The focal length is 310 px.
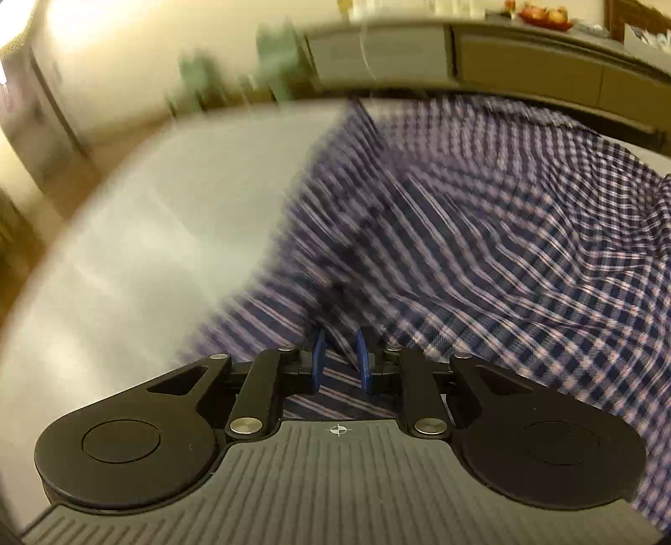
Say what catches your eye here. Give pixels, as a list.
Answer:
- checked shirt (482, 235)

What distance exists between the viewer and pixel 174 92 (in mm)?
1959

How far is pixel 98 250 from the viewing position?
0.898 ft

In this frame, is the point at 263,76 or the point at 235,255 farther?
the point at 263,76

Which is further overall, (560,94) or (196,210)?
(560,94)

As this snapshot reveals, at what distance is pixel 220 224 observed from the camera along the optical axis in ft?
0.788

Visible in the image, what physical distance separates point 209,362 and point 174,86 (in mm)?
2714

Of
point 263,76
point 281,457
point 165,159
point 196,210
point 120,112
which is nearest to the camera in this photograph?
point 281,457

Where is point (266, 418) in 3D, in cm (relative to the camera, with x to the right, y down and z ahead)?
(-1.6, 3.1, 6.1)

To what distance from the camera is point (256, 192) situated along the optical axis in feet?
0.845

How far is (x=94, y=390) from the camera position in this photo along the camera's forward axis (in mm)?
162

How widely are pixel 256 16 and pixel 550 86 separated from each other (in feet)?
5.156

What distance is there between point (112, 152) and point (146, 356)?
3.251m

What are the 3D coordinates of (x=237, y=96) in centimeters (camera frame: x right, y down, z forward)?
(-72.9, -122.4, 184.1)

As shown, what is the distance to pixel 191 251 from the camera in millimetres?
228

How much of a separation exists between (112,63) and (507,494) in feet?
11.359

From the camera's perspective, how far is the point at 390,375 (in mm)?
87

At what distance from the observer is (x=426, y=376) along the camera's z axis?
0.263 feet
